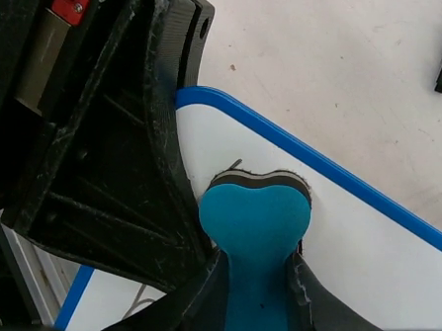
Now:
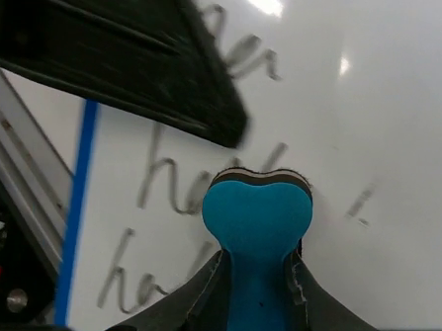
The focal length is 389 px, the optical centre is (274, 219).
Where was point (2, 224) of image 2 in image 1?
out of view
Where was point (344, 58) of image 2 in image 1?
moved
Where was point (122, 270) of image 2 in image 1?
out of view
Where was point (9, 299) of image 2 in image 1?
out of view
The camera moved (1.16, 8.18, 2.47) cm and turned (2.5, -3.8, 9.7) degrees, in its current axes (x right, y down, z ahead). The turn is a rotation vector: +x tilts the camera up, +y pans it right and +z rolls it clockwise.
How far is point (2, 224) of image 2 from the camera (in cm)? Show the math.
In image 1: out of view, so can't triangulate
Depth by eye ≈ 34.3 cm
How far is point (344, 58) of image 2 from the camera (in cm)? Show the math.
In image 1: it moved, so can't triangulate
Depth by eye ≈ 13.7 cm
